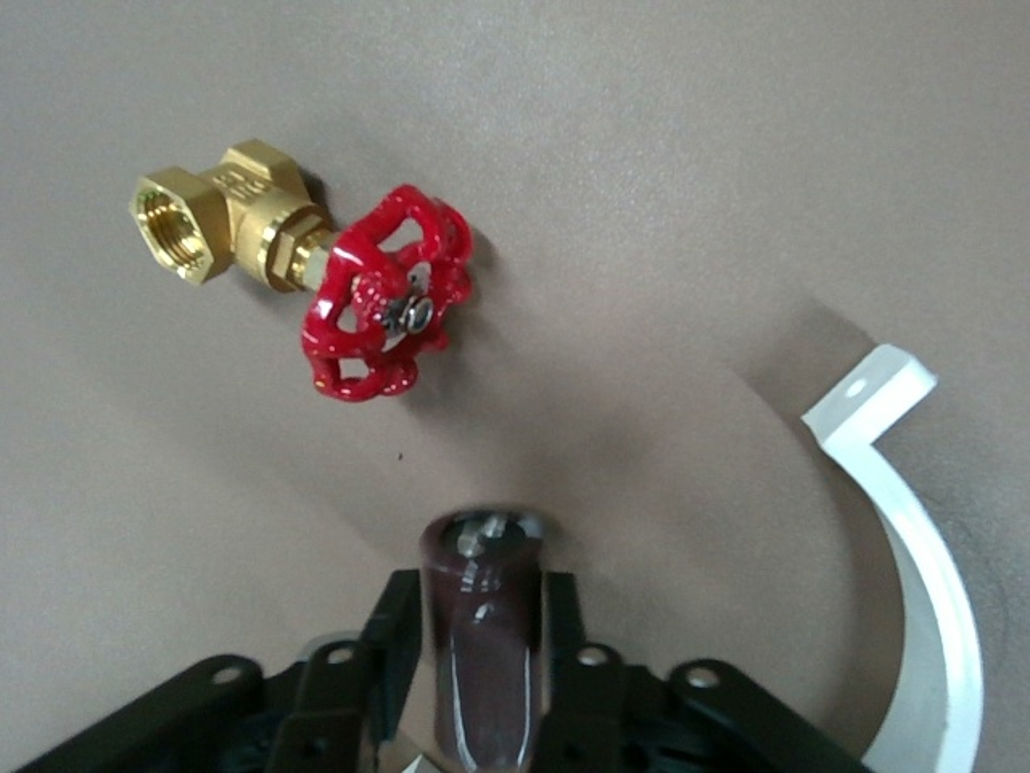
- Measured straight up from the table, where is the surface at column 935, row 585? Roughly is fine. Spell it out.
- Two centimetres
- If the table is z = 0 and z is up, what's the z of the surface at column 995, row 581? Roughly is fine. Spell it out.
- Zero centimetres
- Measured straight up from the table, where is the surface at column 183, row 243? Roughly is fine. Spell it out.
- Three centimetres
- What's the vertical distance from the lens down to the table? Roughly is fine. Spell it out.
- Sixteen centimetres
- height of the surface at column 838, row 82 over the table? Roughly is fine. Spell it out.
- Zero centimetres
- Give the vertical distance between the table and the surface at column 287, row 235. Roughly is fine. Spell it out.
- Three centimetres
